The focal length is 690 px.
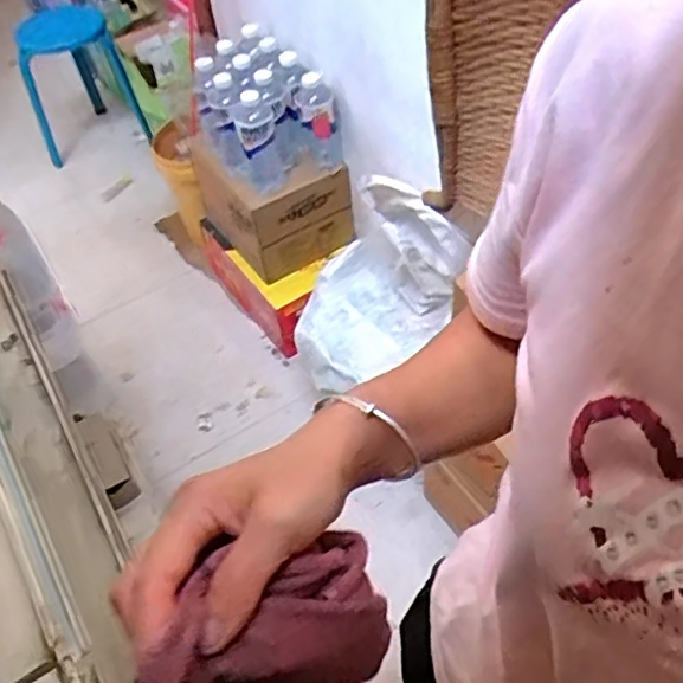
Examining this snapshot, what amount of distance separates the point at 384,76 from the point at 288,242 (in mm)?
487

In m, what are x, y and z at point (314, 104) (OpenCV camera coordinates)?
(-0.060, -0.523, 1.530)

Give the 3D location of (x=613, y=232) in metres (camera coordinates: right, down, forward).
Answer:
(0.100, -0.040, 0.255)

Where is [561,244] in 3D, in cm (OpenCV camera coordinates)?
(9.0, -4.0, 28.4)

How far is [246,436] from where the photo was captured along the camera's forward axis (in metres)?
1.774

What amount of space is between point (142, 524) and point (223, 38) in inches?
45.89

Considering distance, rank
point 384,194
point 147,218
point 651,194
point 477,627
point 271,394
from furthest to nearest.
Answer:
1. point 147,218
2. point 271,394
3. point 384,194
4. point 477,627
5. point 651,194

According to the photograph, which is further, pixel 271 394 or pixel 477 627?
pixel 271 394

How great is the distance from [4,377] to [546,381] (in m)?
0.922

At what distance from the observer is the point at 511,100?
0.973m

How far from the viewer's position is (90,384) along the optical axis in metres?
1.628

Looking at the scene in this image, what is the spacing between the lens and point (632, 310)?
0.247m

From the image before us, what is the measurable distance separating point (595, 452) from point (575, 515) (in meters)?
0.028

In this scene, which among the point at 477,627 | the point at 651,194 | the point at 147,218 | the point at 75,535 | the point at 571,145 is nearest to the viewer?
the point at 651,194

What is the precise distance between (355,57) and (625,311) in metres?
1.297

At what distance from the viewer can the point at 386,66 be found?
53.74 inches

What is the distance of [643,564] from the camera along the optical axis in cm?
24.9

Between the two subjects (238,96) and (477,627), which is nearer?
(477,627)

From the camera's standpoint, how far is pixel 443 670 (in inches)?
19.25

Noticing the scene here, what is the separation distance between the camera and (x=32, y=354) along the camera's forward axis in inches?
42.30

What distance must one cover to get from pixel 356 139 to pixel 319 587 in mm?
1252

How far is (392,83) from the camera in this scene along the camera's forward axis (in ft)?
4.564
